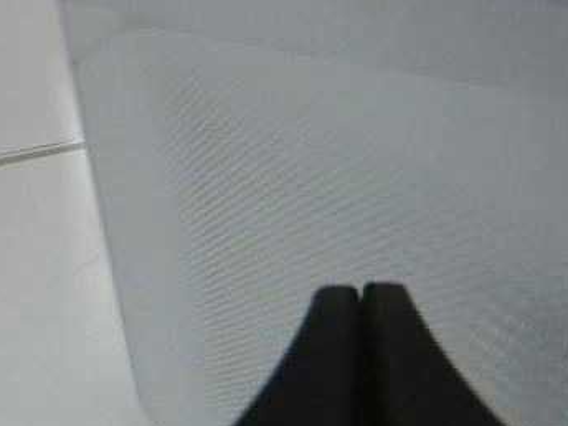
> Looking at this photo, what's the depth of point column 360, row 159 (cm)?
Its depth is about 16.0 cm.
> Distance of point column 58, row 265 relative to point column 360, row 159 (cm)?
Around 33.3 cm, point to point.
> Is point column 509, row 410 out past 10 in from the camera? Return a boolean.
false
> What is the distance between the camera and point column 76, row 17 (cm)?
Estimated at 22.5 cm.
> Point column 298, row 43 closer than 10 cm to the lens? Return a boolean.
false
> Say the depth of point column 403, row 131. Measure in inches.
Roughly 5.8 in.
